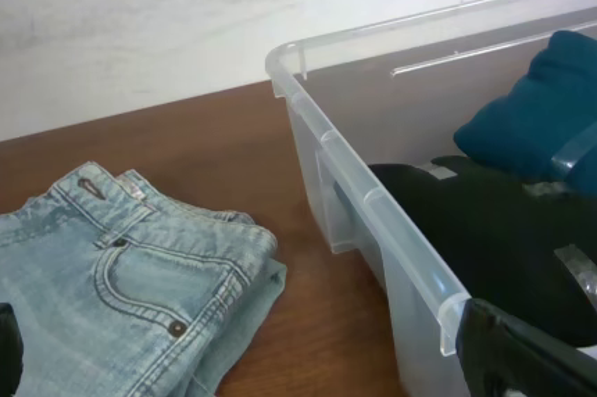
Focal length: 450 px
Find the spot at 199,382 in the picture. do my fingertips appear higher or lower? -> Higher.
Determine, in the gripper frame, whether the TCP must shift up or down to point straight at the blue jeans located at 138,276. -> Down.
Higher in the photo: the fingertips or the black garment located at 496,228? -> The black garment located at 496,228.
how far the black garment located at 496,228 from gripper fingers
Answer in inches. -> 8.0 inches.
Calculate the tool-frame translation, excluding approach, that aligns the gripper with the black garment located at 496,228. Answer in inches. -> 5.4 inches right / 2.6 inches down.
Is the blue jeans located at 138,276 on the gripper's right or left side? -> Left.
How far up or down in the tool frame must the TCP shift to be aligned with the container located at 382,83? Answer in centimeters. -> 2.7 centimeters down.
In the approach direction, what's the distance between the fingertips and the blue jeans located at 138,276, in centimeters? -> 16.7 centimeters.
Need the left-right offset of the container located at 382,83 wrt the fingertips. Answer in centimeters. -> 11.0 centimeters right.
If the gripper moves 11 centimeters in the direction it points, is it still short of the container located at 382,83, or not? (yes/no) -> Yes.
